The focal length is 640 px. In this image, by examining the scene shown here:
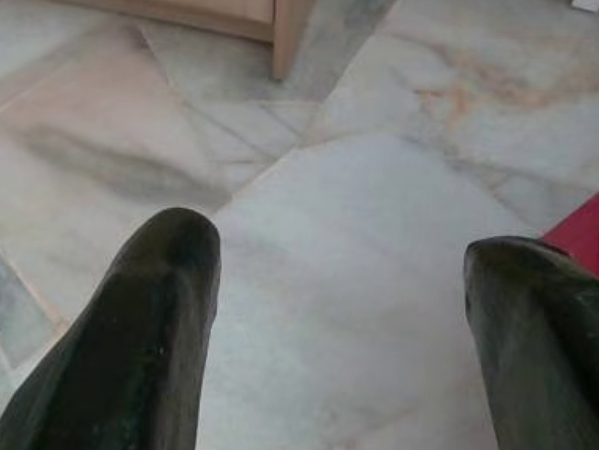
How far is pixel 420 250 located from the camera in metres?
0.692

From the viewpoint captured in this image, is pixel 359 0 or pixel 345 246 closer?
pixel 345 246

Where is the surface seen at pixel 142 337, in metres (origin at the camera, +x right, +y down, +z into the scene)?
(-0.016, 0.011, 0.065)

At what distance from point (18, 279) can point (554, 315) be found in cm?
65.9

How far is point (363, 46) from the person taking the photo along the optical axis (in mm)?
839

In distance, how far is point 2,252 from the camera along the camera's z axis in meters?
0.663

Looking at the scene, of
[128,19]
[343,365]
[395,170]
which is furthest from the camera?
[128,19]

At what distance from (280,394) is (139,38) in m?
0.495

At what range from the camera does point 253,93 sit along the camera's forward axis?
0.790 meters

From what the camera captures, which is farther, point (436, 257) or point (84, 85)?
point (84, 85)

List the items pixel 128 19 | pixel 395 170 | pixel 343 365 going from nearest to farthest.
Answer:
pixel 343 365
pixel 395 170
pixel 128 19

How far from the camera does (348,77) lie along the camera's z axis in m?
0.812

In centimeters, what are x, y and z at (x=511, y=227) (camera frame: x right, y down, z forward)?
(23.7, 0.2, 71.3)

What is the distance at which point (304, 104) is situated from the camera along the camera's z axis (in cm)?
78.7

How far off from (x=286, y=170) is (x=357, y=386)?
0.258 meters

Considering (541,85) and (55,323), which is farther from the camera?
(541,85)

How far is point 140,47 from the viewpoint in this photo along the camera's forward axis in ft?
2.680

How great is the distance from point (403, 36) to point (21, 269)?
555 millimetres

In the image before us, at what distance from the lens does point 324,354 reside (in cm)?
62.9

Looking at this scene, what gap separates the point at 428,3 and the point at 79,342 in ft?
2.959

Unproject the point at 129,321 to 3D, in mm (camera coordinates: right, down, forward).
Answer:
(-18, 10, 67)

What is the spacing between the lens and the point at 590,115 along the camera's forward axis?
31.54 inches

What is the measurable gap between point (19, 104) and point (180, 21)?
0.217m
